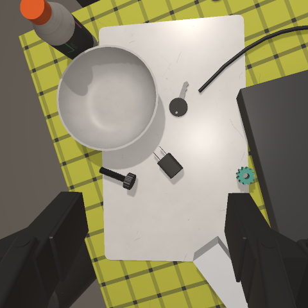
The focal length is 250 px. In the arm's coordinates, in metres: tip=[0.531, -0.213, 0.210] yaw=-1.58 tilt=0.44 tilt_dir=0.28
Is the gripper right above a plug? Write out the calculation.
Plug: at (169, 164)
Spot straight below the gripper: (194, 173)
Offset right in the image ≈ -0.036 m
Offset up in the image ≈ 0.013 m
Image right, in the arm's axes = (cos(yaw), sin(yaw)) = (cos(-1.58), sin(-1.58)) = (-0.009, -1.000)
Image up, in the arm's axes = (-sin(yaw), cos(yaw)) = (1.000, -0.009)
Move = offset right · image right + offset up · image up = -0.036 · (-0.009, -1.000) + 0.013 · (1.000, -0.009) = (0.013, 0.036) m
Target = tip + move = (0.531, -0.213) + (0.013, 0.036) = (0.544, -0.177) m
Distance to move = √(0.013² + 0.036²) = 0.038 m
Lined up (within 0.02 m)? 0.038 ≥ 0.02, so no
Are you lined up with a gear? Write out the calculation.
Gear: at (249, 176)
Spot straight below the gripper: (194, 173)
Offset right in the image ≈ 0.076 m
Offset up in the image ≈ -0.003 m
Image right, in the arm's axes = (cos(yaw), sin(yaw)) = (cos(-1.58), sin(-1.58)) = (-0.009, -1.000)
Image up, in the arm's axes = (-sin(yaw), cos(yaw)) = (1.000, -0.009)
Move = offset right · image right + offset up · image up = 0.076 · (-0.009, -1.000) + (-0.003) · (1.000, -0.009) = (-0.004, -0.076) m
Target = tip + move = (0.531, -0.213) + (-0.004, -0.076) = (0.527, -0.289) m
Distance to move = √((-0.004)² + (-0.076)²) = 0.076 m
Lined up (within 0.02 m)? 0.076 ≥ 0.02, so no
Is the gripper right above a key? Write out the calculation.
Key: at (180, 102)
Spot straight below the gripper: (194, 173)
Offset right in the image ≈ -0.023 m
Offset up in the image ≈ 0.103 m
Image right, in the arm's axes = (cos(yaw), sin(yaw)) = (cos(-1.58), sin(-1.58)) = (-0.009, -1.000)
Image up, in the arm's axes = (-sin(yaw), cos(yaw)) = (1.000, -0.009)
Move = offset right · image right + offset up · image up = -0.023 · (-0.009, -1.000) + 0.103 · (1.000, -0.009) = (0.103, 0.022) m
Target = tip + move = (0.531, -0.213) + (0.103, 0.022) = (0.634, -0.191) m
Distance to move = √(0.103² + 0.022²) = 0.105 m
Lined up (within 0.02 m)? 0.105 ≥ 0.02, so no
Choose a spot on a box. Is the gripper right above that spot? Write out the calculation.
Box: at (307, 148)
Spot straight below the gripper: (194, 173)
Offset right in the image ≈ 0.139 m
Offset up in the image ≈ 0.034 m
Image right, in the arm's axes = (cos(yaw), sin(yaw)) = (cos(-1.58), sin(-1.58)) = (-0.009, -1.000)
Image up, in the arm's axes = (-sin(yaw), cos(yaw)) = (1.000, -0.009)
Move = offset right · image right + offset up · image up = 0.139 · (-0.009, -1.000) + 0.034 · (1.000, -0.009) = (0.033, -0.139) m
Target = tip + move = (0.531, -0.213) + (0.033, -0.139) = (0.564, -0.352) m
Distance to move = √(0.033² + (-0.139)²) = 0.143 m
Lined up (within 0.02 m)? 0.143 ≥ 0.02, so no
